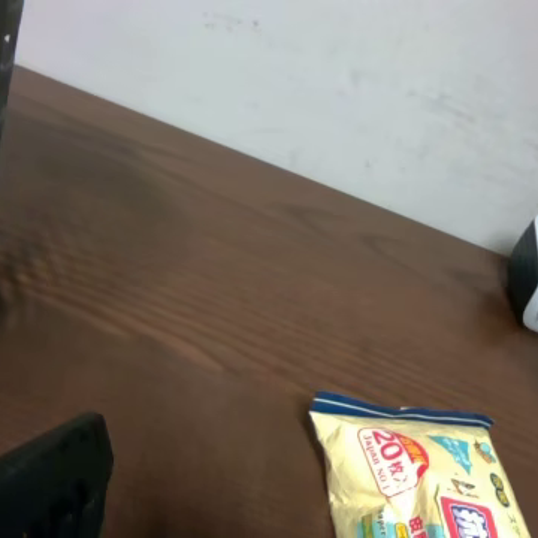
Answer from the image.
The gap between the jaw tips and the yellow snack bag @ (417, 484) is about 0.180 m.
